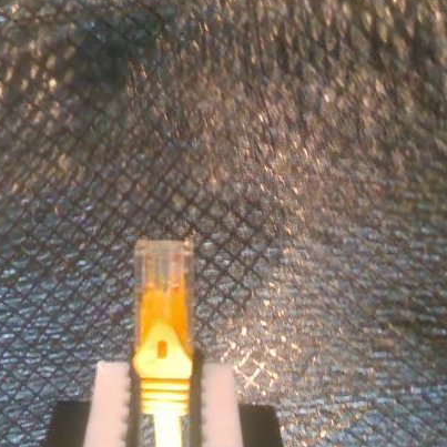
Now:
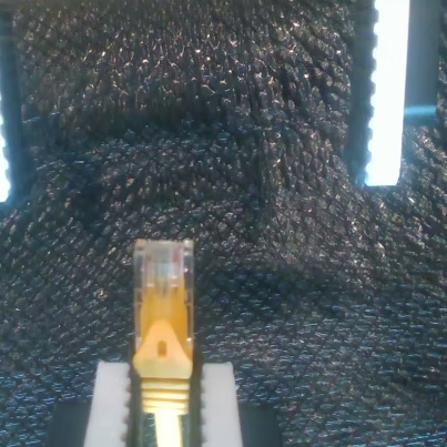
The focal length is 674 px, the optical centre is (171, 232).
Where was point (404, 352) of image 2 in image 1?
[411, 288]
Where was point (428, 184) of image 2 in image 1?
out of view
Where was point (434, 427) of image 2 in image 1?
[436, 379]
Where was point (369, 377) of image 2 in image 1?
[365, 318]
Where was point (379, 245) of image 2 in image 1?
[398, 154]
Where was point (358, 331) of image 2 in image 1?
[357, 261]
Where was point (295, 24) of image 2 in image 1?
out of view
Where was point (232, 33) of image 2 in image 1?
out of view
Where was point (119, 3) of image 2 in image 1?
out of view
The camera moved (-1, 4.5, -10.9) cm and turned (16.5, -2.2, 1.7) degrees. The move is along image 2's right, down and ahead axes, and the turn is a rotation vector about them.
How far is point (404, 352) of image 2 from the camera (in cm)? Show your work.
In image 1: (411, 288)
Lens distortion: small
With the camera's turn undone = (411, 288) rotated by (-16.5, 2.2, -1.7) degrees = (463, 488)
Parallax in y = 488 − 352 = 136 px
Pixels from centre = 488 − 232 = 256 px
Depth = (focal length × move down − pixels from centre × move ahead) / parallax = (674 × 4.5 − 256 × (-10.9)) / 136 = (3033 − (-2790.4)) / 136 = 5823.4 / 136 = 42.8 cm
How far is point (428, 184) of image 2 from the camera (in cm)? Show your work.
In image 1: out of view, so can't triangulate
Estimated depth ≈ 44.0 cm
